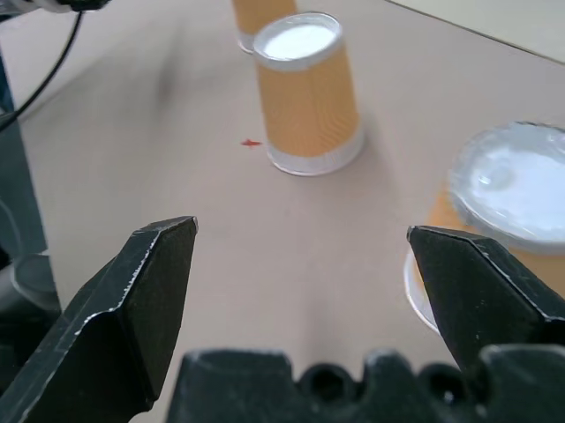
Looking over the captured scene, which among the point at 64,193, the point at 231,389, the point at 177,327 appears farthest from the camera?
the point at 64,193

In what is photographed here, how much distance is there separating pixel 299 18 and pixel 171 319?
21.4cm

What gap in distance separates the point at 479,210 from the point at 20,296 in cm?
42.9

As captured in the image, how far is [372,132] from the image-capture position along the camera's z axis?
27.3cm

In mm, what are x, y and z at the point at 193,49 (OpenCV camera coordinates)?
(-102, -196, 419)

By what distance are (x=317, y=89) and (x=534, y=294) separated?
0.177 metres

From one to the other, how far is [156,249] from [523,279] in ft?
0.236

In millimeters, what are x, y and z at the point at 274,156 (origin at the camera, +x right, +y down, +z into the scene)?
(-3, -42, 266)

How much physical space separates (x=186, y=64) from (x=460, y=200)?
361 mm

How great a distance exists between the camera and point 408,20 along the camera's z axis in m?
0.362

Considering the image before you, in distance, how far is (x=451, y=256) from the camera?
8.2 cm

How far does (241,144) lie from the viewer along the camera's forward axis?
0.296m

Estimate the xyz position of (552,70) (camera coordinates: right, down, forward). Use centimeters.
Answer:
(21.9, -11.3, 27.4)

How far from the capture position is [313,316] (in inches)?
7.76

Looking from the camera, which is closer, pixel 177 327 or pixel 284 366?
pixel 284 366

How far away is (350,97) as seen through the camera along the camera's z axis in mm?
232

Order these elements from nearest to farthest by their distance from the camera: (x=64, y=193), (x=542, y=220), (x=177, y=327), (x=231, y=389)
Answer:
(x=231, y=389), (x=177, y=327), (x=542, y=220), (x=64, y=193)

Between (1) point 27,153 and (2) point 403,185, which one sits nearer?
(2) point 403,185

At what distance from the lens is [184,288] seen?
88mm

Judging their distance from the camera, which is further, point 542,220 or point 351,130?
point 351,130

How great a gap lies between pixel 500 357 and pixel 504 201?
0.291 ft

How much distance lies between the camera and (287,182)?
0.261 m

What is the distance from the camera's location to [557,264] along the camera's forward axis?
0.108 m
